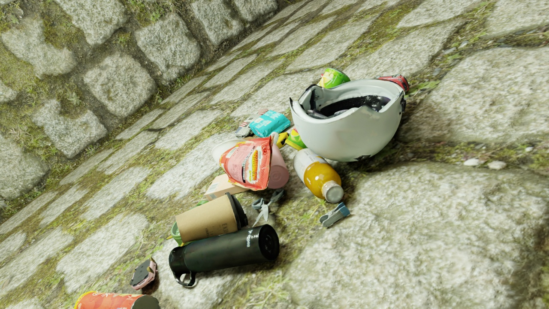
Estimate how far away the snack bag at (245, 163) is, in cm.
94.2
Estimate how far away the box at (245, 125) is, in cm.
135.4
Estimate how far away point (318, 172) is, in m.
0.791
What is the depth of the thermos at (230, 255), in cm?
78.2
